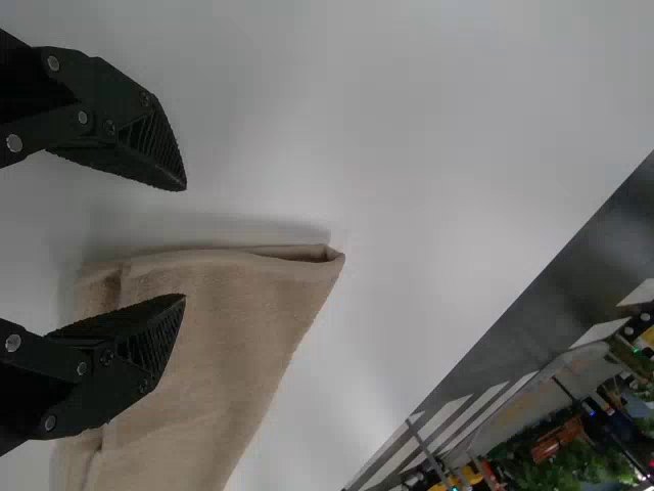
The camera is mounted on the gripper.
please estimate depth for point [518, 76]
Answer:
Point [518, 76] sits about 11 in away.
Point [535, 473] further away than point [98, 17]? True or false?
Answer:
True
quick q: point [592, 223] under 70 in from the cam? True or false?
Answer:
False
Of point [318, 165] and point [600, 336], which has the smaller depth?
Answer:
Point [318, 165] is in front.
What distance separates point [41, 202] from the camera?
Answer:
Close to 7 in.
